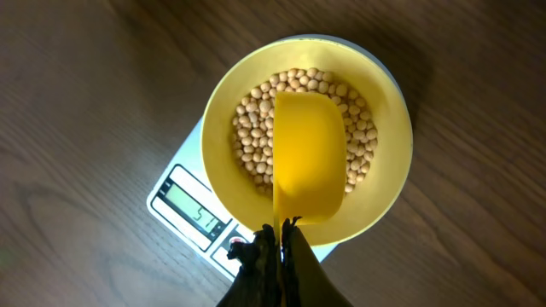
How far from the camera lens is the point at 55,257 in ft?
0.978

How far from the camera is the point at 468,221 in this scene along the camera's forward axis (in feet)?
0.747

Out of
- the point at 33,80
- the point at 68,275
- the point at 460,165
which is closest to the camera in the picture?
the point at 460,165

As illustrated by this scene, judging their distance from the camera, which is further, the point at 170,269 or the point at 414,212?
the point at 170,269

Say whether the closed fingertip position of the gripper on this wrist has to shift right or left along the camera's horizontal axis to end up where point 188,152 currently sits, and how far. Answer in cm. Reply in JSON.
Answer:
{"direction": "left", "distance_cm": 6.9}

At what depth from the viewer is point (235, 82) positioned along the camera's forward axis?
0.547ft

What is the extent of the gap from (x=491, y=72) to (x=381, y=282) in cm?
19.5

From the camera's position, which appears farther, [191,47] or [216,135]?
[191,47]

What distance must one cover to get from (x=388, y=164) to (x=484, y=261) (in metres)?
0.152

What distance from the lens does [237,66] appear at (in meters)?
0.155

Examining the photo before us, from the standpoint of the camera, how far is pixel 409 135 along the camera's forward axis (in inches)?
5.68

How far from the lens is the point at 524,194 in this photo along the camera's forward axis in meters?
0.219

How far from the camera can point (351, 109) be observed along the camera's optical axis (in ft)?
0.592

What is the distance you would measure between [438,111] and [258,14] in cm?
16.6

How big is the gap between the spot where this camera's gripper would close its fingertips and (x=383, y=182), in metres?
0.099

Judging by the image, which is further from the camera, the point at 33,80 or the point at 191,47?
the point at 33,80

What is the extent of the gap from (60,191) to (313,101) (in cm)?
29.4

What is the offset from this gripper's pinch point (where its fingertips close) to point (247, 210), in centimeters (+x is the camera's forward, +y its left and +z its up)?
(8.5, 1.4, -0.3)

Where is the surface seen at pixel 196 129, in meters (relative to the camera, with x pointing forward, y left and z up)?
(0.230, 0.061, 0.019)

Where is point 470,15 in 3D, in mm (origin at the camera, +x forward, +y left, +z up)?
(207, -151, 103)

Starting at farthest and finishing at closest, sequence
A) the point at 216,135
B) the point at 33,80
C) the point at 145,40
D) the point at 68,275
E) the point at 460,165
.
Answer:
the point at 68,275
the point at 33,80
the point at 145,40
the point at 460,165
the point at 216,135

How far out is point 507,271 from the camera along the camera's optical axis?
0.751 feet

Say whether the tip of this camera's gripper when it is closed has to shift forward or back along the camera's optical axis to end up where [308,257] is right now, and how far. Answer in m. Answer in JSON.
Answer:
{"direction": "back", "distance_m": 0.024}

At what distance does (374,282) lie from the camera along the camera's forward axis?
24.8 centimetres

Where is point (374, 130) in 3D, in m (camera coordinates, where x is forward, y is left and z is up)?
(0.180, -0.068, 0.014)

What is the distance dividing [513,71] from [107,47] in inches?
13.43

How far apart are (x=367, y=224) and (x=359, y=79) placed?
0.085 m
